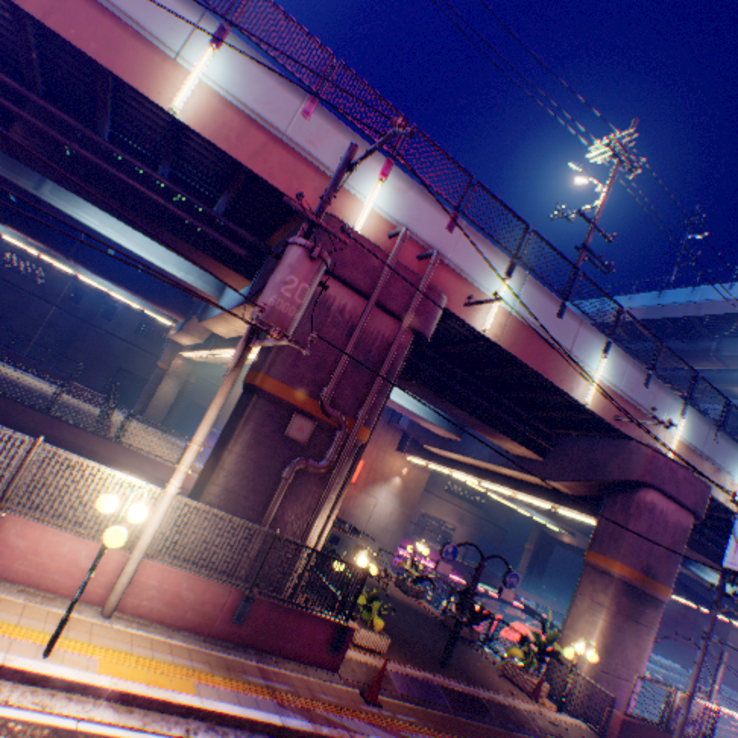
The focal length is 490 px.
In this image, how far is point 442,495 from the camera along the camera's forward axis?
65.4 metres

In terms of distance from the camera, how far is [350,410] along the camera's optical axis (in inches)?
474

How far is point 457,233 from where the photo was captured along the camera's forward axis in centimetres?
1432

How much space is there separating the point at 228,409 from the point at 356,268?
2870 centimetres

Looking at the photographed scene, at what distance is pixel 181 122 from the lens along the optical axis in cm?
1077

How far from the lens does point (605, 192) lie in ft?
59.6

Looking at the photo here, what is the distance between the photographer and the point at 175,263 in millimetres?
18956

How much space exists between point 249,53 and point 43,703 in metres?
13.0

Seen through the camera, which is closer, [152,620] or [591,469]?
[152,620]

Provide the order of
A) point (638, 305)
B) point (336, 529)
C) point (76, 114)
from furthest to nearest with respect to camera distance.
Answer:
point (638, 305) > point (336, 529) > point (76, 114)

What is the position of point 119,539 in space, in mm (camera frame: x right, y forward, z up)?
(-3364, 6413, -2287)

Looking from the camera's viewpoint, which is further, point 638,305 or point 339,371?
point 638,305

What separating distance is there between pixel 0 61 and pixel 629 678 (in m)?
26.5

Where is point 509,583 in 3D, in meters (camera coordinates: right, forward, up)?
(4.23, 15.03, -6.49)

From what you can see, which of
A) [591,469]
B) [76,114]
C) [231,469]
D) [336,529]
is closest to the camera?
[231,469]

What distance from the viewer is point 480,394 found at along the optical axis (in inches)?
760

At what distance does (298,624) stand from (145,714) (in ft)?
12.4

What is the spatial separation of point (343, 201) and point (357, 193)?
1.52 ft

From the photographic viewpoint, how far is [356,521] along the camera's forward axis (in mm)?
31568

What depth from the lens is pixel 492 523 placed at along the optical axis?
2738 inches

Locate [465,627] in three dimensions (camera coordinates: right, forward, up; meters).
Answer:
(3.57, 18.50, -9.67)

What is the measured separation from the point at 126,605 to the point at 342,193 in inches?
407

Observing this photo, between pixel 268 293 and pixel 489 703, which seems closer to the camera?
pixel 268 293
